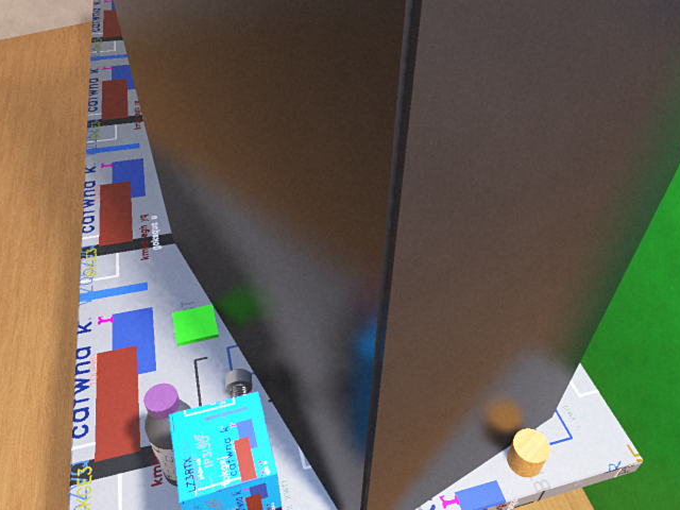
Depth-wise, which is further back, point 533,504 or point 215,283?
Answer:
point 533,504
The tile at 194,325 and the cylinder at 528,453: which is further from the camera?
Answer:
tile
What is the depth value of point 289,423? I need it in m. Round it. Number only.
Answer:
0.68
